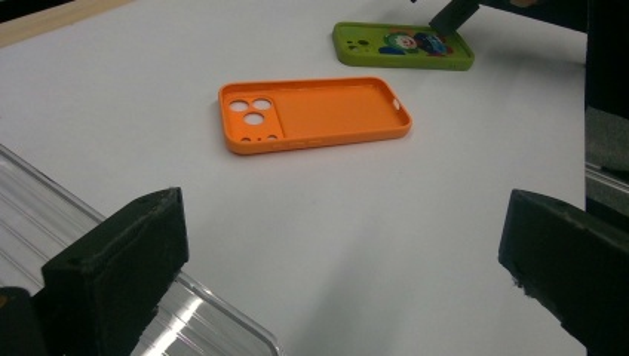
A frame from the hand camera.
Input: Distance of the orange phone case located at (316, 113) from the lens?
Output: 27.3 centimeters.
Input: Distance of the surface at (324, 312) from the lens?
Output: 17.2 centimeters.
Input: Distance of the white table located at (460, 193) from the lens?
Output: 23.7 centimeters.
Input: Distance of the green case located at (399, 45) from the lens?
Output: 35.1 centimeters.
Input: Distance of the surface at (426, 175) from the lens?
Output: 24.5 centimeters.
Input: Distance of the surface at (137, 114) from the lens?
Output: 25.4 centimeters.
